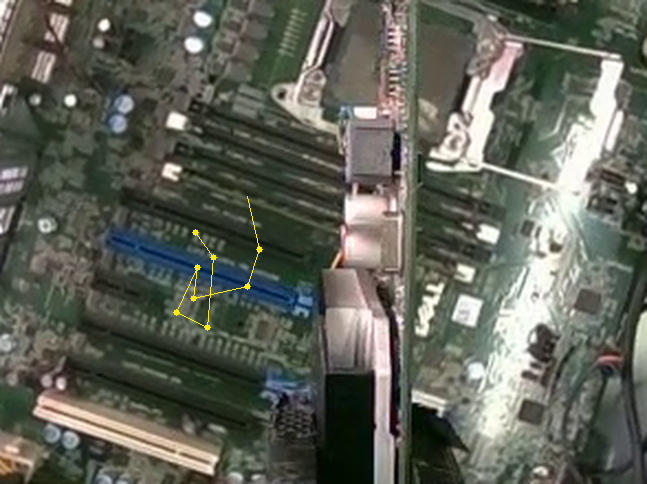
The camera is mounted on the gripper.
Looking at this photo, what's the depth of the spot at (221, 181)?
15.6 in

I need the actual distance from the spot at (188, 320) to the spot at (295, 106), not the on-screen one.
4.4 in

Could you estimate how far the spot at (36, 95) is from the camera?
15.0 in

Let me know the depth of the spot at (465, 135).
15.6 in

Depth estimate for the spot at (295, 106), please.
15.6 in

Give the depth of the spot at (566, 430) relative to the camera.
16.4 in

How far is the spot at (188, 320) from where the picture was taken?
16.0 in

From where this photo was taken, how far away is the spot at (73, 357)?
15.9 in

